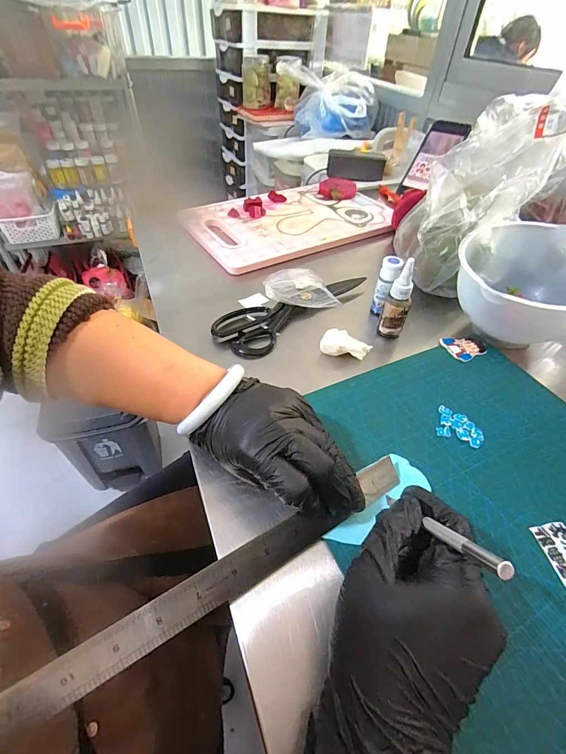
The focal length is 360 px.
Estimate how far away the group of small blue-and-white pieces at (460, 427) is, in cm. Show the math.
Edges: (438, 421), (484, 436)
Actual span across the line of sight ≈ 4.7 cm
Span in pixels = √((484 − 438)² + (436 − 421)²) = 48 px
Distance = focal length × actual span / span in pixels = 360 × 4.7 / 48 = 35.2 cm
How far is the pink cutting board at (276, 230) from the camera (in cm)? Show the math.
Edges: (200, 245), (389, 206)
Actual span across the line of sight ≈ 34.2 cm
Span in pixels = √((389 − 200)² + (245 − 206)²) = 193 px
Distance = focal length × actual span / span in pixels = 360 × 34.2 / 193 = 63.8 cm
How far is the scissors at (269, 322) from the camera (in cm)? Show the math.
Edges: (212, 325), (364, 282)
Actual span across the line of sight ≈ 20.4 cm
Span in pixels = √((364 − 212)² + (325 − 282)²) = 158 px
Distance = focal length × actual span / span in pixels = 360 × 20.4 / 158 = 46.5 cm
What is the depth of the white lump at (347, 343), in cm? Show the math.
Edges: (321, 339), (369, 352)
Actual span across the line of sight ≈ 5.7 cm
Span in pixels = √((369 − 321)² + (352 − 339)²) = 50 px
Distance = focal length × actual span / span in pixels = 360 × 5.7 / 50 = 41.0 cm
